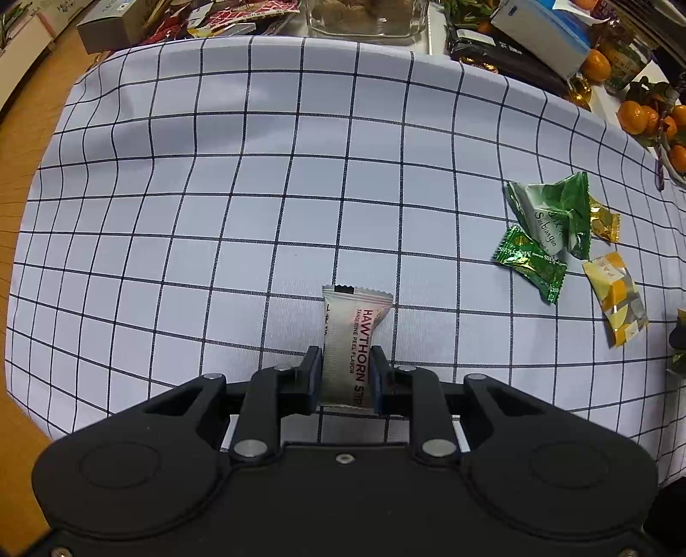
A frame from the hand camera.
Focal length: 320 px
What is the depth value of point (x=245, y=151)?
About 21.8 cm from the camera.

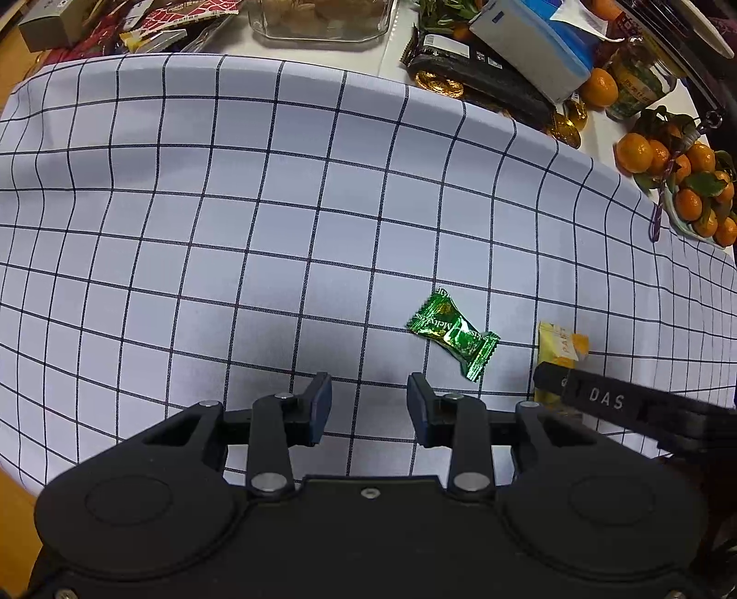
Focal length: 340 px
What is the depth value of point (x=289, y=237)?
About 21.7 cm from the camera.

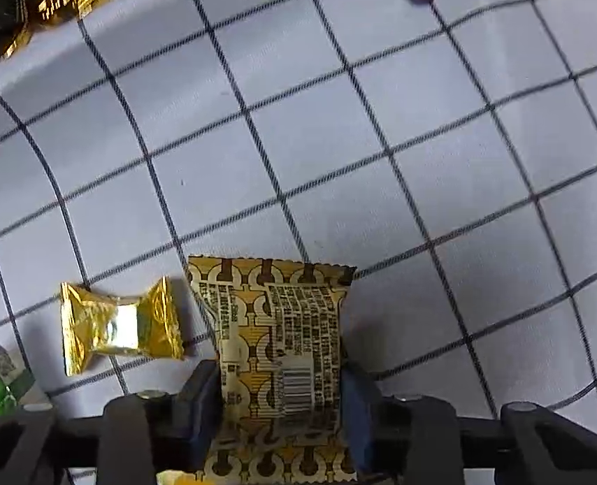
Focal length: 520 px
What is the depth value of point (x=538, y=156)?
About 17.3 cm from the camera.

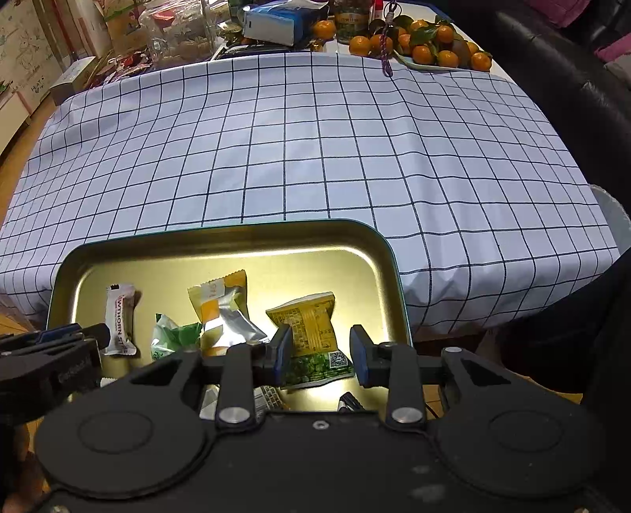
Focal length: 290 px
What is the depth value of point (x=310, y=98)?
About 36.9 cm from the camera.

